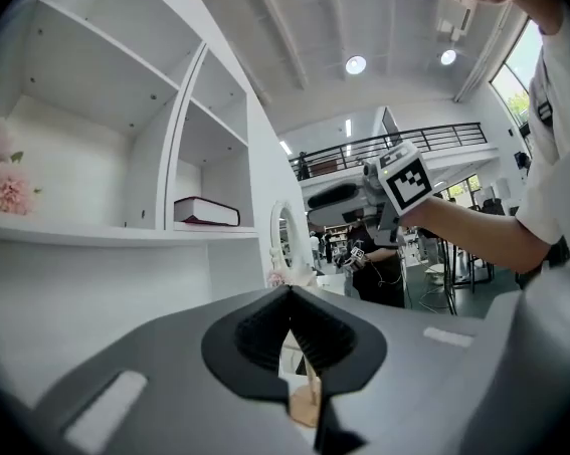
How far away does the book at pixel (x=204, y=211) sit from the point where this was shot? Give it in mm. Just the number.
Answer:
266
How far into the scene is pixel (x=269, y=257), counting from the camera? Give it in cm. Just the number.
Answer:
104.8
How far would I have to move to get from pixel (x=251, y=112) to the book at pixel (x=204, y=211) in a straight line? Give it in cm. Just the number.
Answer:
127.8
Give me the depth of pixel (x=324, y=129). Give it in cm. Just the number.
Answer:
489.1
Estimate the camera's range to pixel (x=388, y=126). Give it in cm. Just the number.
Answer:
432.6
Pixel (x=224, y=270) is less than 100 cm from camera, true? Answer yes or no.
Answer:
yes
